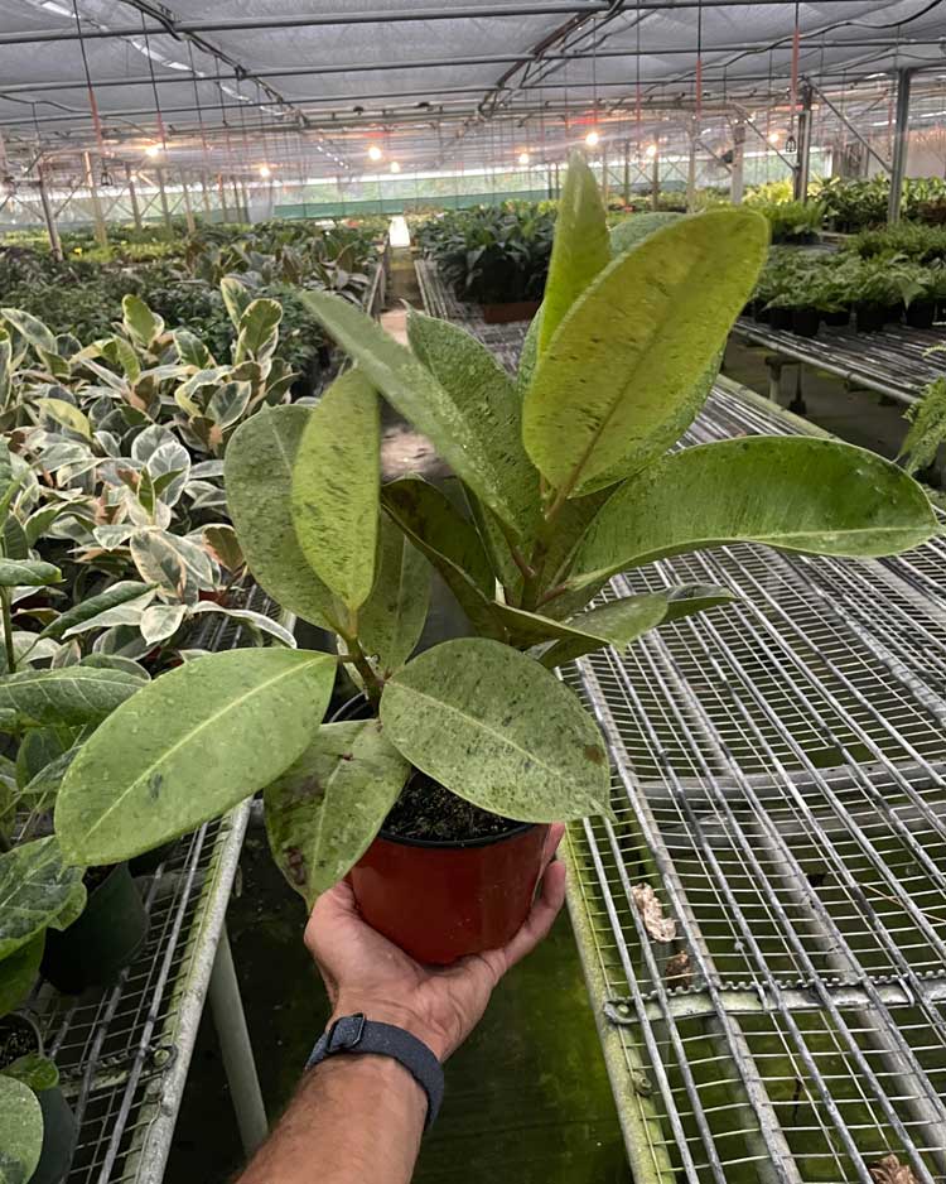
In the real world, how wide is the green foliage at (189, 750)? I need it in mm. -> Around 84 millimetres, I'd say.
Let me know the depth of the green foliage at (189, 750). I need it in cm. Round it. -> Approximately 72 centimetres.
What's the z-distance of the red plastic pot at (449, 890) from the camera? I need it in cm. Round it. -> Close to 94 centimetres.
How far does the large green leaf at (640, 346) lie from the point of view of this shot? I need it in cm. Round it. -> I'd estimate 73 centimetres.
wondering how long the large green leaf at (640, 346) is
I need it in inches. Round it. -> 7 inches.
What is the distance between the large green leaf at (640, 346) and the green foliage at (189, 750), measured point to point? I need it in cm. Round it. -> Looks like 34 centimetres.
